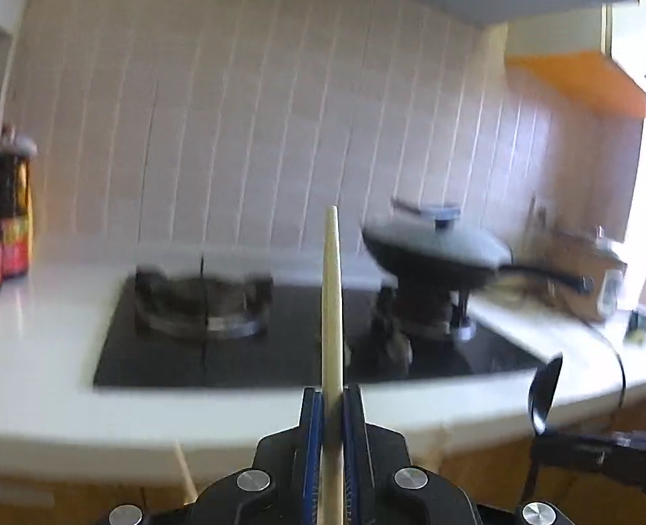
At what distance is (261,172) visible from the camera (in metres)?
0.889

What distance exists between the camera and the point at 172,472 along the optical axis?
1.101 feet

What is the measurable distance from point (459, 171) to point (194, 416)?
930 millimetres

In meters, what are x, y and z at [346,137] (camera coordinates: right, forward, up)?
(0.053, 0.929, 0.294)

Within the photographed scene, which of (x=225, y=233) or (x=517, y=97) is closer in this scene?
(x=225, y=233)

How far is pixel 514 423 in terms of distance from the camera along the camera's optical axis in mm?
494

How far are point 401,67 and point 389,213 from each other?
0.374m

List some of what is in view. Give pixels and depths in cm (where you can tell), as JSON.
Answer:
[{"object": "pale wooden chopstick", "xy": [331, 298], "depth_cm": 15.4}, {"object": "spoon", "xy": [545, 395]}, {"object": "lidded wok", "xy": [435, 251], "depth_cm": 65.5}, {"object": "white counter", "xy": [21, 385], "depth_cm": 34.8}, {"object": "black gas hob", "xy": [201, 351], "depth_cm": 51.0}]

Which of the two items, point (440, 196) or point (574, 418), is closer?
point (574, 418)

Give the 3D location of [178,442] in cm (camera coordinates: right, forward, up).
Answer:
(-13.5, 33.4, -16.3)

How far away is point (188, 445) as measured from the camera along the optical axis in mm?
337

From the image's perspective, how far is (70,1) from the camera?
629 millimetres

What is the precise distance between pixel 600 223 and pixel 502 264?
0.942 m

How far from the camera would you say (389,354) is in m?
0.571

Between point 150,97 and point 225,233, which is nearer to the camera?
point 150,97

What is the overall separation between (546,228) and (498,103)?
44.6cm

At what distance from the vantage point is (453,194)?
1.067 meters

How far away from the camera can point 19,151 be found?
587 millimetres
